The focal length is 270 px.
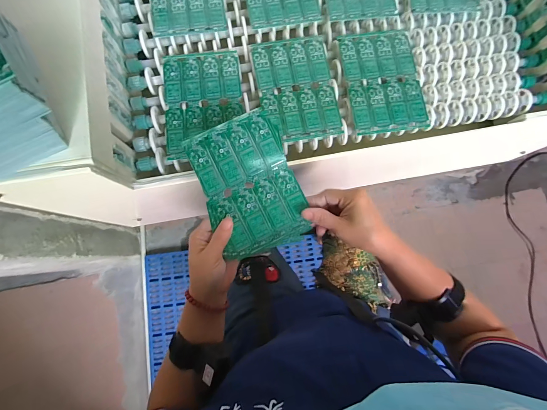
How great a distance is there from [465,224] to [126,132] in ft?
5.33

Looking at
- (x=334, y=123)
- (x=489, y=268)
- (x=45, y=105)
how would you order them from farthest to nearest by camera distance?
(x=489, y=268) > (x=334, y=123) > (x=45, y=105)

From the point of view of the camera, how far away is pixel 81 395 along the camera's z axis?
1.84 m

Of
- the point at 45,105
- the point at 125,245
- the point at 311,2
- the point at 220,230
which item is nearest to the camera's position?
the point at 45,105

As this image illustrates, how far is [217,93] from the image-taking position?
1.406 feet

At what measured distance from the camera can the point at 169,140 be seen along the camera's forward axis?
412 mm

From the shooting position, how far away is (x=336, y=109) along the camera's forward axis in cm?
43.0

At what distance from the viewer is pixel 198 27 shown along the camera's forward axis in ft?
1.48

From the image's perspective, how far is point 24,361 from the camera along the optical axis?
1.62m

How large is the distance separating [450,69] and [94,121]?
0.55 m

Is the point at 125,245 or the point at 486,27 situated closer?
the point at 486,27

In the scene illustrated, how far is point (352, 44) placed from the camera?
45.2 cm

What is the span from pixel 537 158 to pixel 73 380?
3.09m

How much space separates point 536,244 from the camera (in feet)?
4.51

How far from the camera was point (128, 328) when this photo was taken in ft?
4.28

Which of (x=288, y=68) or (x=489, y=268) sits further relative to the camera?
(x=489, y=268)

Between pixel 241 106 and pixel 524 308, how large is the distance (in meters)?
1.67

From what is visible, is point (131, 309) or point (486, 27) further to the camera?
point (131, 309)

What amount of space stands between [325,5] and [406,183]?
3.717ft

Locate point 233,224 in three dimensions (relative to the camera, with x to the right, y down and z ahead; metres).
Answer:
(-0.053, 0.026, 0.365)

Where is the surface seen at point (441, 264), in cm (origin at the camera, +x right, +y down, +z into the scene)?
(86.2, 30.4, 140.2)

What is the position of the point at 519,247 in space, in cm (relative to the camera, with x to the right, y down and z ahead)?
(124.0, 21.3, 137.7)

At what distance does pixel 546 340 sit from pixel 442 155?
3.901ft
